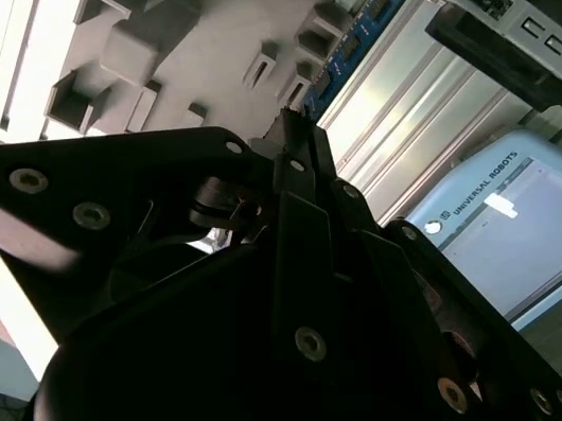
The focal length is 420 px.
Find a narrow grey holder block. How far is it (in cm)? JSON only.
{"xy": [71, 108], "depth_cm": 38.6}
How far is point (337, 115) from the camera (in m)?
0.404
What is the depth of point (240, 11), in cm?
35.2
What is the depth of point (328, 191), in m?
0.128
